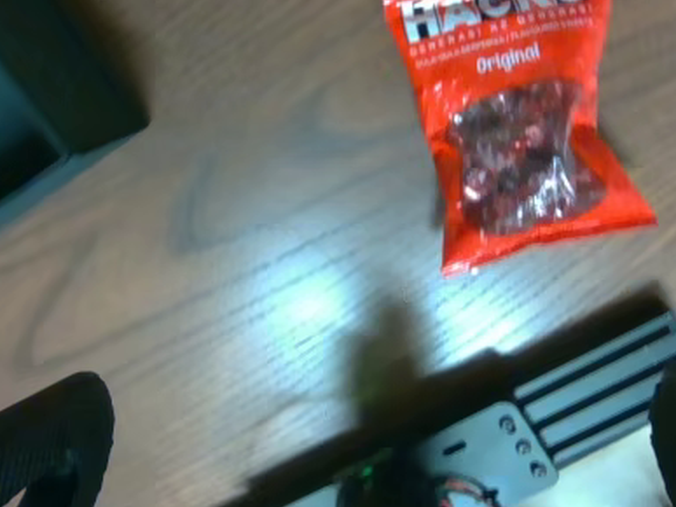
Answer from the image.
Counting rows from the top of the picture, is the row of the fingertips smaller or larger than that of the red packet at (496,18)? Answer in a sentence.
The row number is larger for the fingertips.
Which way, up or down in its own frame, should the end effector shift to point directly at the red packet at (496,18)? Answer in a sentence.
You'd move up.
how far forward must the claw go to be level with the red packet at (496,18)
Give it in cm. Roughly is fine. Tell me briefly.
Estimated 21 centimeters.
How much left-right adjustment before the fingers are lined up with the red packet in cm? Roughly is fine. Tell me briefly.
Estimate: 6 centimeters to the right.
